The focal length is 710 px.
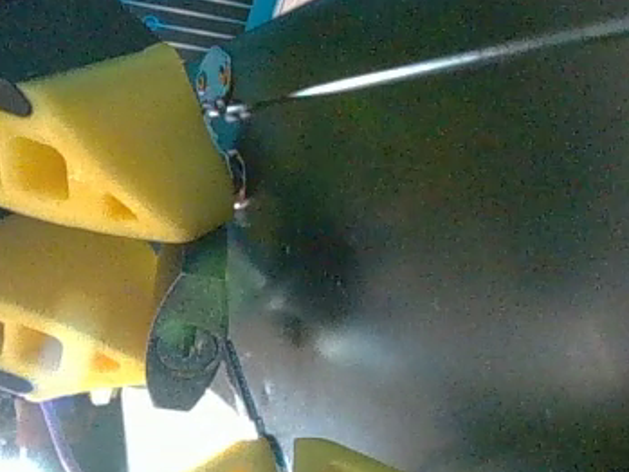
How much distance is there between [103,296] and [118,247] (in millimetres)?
17

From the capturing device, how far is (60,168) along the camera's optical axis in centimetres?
12.5

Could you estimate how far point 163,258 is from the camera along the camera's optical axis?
0.416ft

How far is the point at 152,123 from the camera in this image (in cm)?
12.4

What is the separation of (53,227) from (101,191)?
48 millimetres

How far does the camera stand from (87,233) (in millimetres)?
161

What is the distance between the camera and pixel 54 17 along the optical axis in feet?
0.442

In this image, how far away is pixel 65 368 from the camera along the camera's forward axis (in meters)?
0.142

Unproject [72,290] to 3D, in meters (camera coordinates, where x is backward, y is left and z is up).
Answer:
(-0.145, 0.050, -0.011)

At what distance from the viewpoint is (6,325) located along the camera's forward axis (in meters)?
0.143

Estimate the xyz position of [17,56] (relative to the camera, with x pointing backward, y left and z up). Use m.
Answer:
(-0.118, 0.051, 0.031)

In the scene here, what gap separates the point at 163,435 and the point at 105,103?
81.9 centimetres

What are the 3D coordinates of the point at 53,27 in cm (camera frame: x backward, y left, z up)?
(-13.1, 5.0, 4.0)

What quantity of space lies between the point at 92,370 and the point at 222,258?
0.139 ft

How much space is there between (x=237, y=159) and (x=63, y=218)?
3.8 cm

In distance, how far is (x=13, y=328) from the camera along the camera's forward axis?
14.2 centimetres

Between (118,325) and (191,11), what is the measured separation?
609 millimetres

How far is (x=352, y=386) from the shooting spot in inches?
4.16
